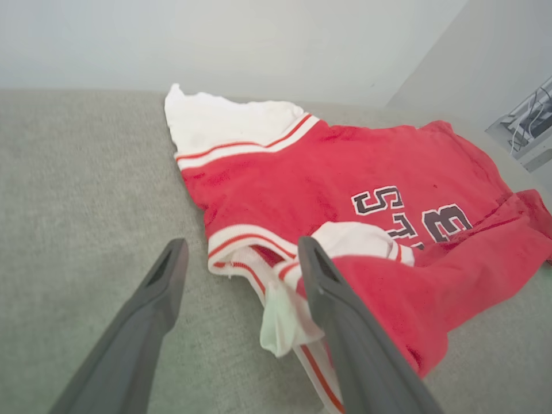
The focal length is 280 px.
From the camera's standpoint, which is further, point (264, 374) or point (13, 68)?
point (13, 68)

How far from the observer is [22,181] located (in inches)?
6.86

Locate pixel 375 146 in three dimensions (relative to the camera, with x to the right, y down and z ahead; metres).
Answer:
(0.111, -0.068, 0.328)

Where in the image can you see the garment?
[340, 166]

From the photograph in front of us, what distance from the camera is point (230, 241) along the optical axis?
0.548 ft

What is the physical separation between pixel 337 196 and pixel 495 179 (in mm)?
281

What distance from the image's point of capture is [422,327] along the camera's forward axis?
0.169 m

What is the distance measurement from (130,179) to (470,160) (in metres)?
0.430

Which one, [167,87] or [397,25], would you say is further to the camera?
[397,25]

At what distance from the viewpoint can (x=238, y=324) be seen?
0.171 m

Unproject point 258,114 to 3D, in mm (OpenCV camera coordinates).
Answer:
(-18, -95, 284)

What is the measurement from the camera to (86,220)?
6.85 inches

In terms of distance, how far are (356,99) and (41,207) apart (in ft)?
2.095

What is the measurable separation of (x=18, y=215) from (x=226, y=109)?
19.3 centimetres

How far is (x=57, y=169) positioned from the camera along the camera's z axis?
189 millimetres

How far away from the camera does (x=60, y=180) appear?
0.606 feet

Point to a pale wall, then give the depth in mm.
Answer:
[168, 39], 338 mm

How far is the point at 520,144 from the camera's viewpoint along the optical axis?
49.20 inches

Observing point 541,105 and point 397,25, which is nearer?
point 397,25
